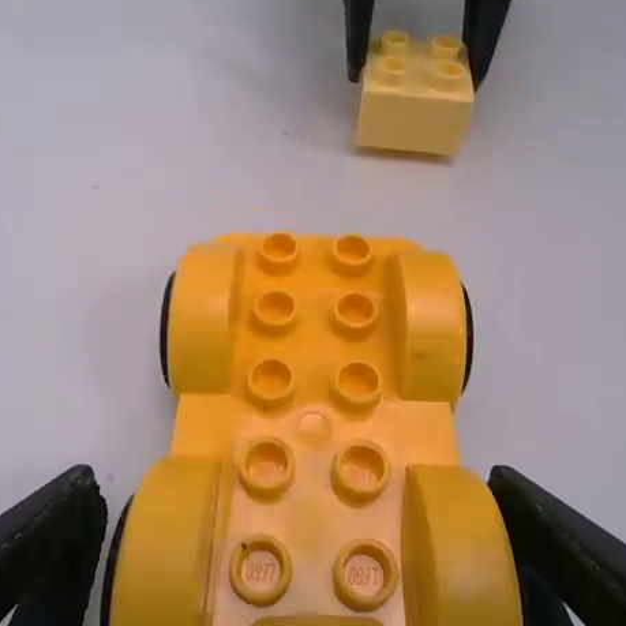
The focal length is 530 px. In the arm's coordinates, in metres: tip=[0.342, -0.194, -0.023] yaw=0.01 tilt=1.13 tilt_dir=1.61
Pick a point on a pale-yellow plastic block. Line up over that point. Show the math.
Pale-yellow plastic block: pixel (418, 87)
Where the gripper would land: (288, 497)
Gap right in the picture ≈ 0.039 m
Gap up in the picture ≈ 0.114 m
Picture right, in the arm's axes = (cos(yaw), sin(yaw)) = (cos(0.01), sin(0.01)) = (1.000, 0.010)
Picture up, in the arm's axes = (-sin(yaw), cos(yaw)) = (-0.010, 1.000)
Move = gap right × picture right + gap up × picture up = 0.039 × (1.000, 0.010) + 0.114 × (-0.010, 1.000) = (0.038, 0.114) m
Target = tip + move = (0.342, -0.194) + (0.038, 0.114) = (0.380, -0.080) m
Length of the move = √(0.038² + 0.114²) = 0.120 m
Lined up before the move (within 0.02 m)? 0.120 ≥ 0.02, so no
